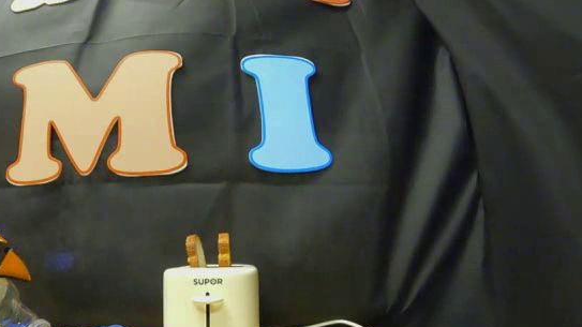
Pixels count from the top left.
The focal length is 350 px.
Check whether the distance from the camera to point [91, 21] is below 36 cm. Reply YES or NO.
NO
Looking at this photo, what's the depth of the cream toaster at pixel [209, 322] in centimeters? Digits only.
36.9
Range to point [220, 262] in centimeters? Digits only.
48.8
Quick check: how far is point [199, 83] from the cream toaster at pixel [209, 322] in centimeters? Digits only.
55.5
distance from camera to point [411, 169] in centimeters? Digits only.
73.3
Give me the range from the camera to point [329, 257]. (Unit: centimeters) Digits only.
65.7
What's the distance from my viewpoint to point [199, 63] in centimeters? Digits only.
72.9
